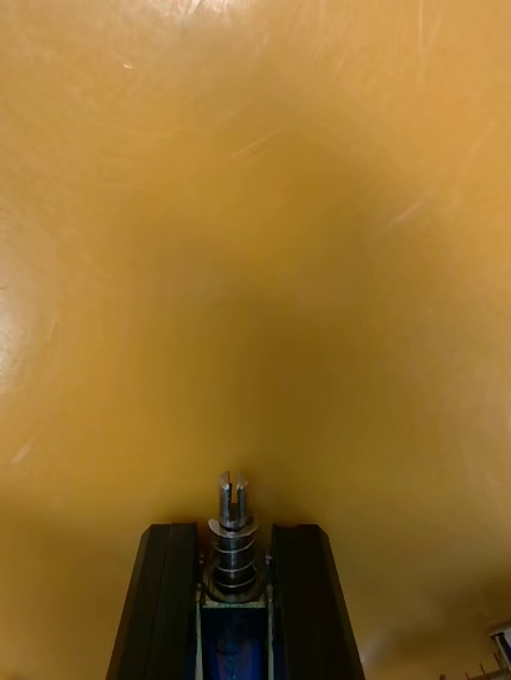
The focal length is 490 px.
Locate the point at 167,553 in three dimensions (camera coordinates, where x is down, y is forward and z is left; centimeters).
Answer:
(4.0, 9.3, 1.6)

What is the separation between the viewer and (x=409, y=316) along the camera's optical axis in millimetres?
84

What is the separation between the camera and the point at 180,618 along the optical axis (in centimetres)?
8.0

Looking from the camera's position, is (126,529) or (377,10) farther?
(126,529)

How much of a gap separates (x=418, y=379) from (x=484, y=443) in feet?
0.06

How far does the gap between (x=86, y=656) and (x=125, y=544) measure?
0.04 metres

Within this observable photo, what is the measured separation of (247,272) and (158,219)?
0.055 feet

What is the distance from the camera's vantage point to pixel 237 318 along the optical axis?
0.275ft

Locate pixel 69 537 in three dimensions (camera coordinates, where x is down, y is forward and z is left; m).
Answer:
(0.041, 0.103, 0.039)

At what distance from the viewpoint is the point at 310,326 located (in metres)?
0.09

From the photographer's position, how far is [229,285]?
0.268 feet

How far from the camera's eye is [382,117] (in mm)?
72

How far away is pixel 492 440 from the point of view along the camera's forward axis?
94mm

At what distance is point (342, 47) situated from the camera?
0.07 meters

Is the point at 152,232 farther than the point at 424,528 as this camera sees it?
No

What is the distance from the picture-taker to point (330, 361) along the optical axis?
0.09 metres

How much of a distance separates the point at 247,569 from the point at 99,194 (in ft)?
0.24

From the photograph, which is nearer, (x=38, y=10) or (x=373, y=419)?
(x=38, y=10)

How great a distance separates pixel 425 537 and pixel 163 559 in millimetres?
53

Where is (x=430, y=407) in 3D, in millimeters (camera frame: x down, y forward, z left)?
(12, 91, -32)

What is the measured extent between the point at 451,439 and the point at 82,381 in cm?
6.9
